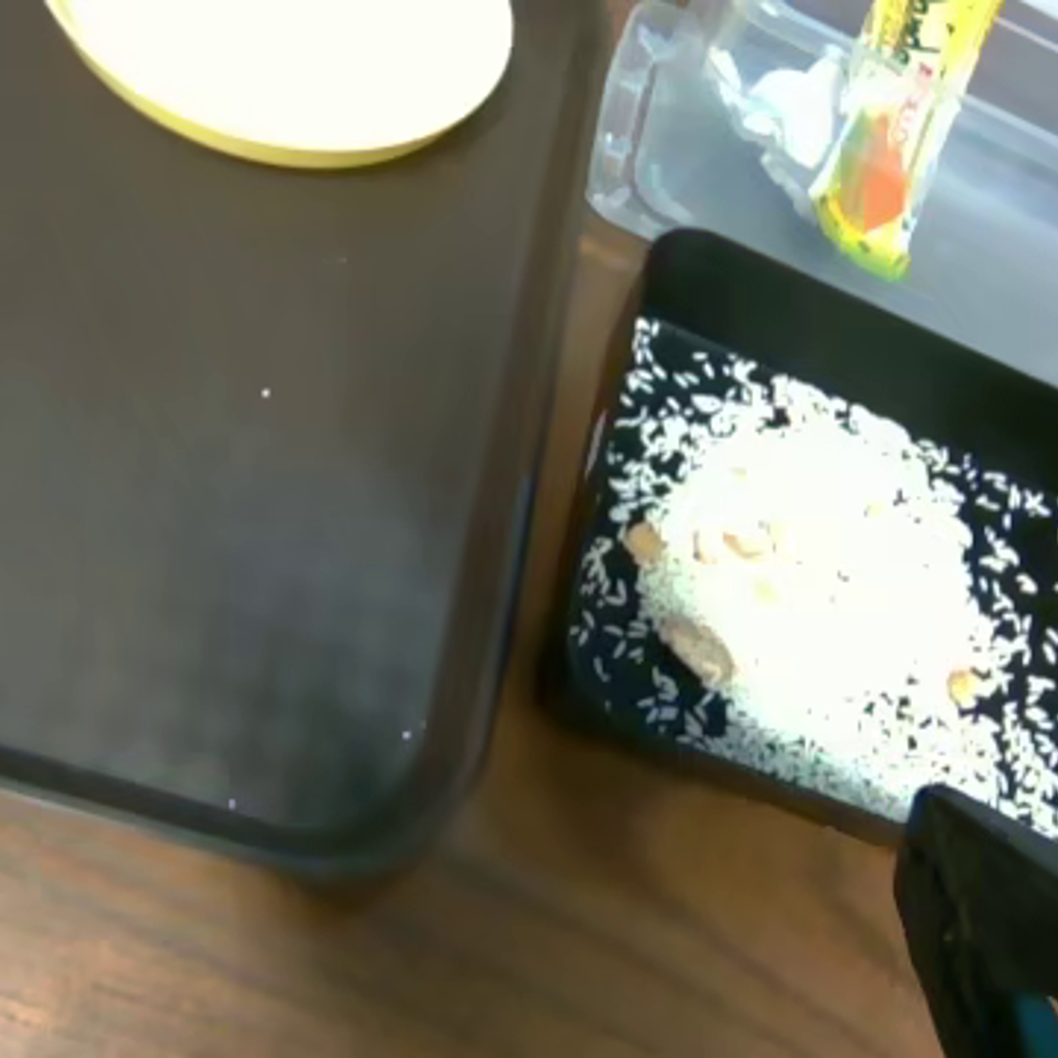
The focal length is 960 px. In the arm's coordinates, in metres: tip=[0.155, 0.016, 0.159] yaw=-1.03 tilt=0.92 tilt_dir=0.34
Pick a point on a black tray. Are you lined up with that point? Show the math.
Black tray: at (10, 456)
Going straight down, the gripper lands at: (235, 947)
Offset right in the picture ≈ -0.078 m
Offset up in the picture ≈ 0.130 m
Picture right, in the arm's axes = (cos(yaw), sin(yaw)) = (cos(-1.03), sin(-1.03)) = (0.515, -0.857)
Picture up, in the arm's axes = (-sin(yaw), cos(yaw)) = (0.857, 0.515)
Move = offset right × picture right + offset up × picture up = -0.078 × (0.515, -0.857) + 0.130 × (0.857, 0.515) = (0.071, 0.134) m
Goal = tip + move = (0.155, 0.016) + (0.071, 0.134) = (0.226, 0.150) m
Length of the move = √(0.071² + 0.134²) = 0.152 m
Lined up (within 0.02 m)? 0.152 ≥ 0.02, so no
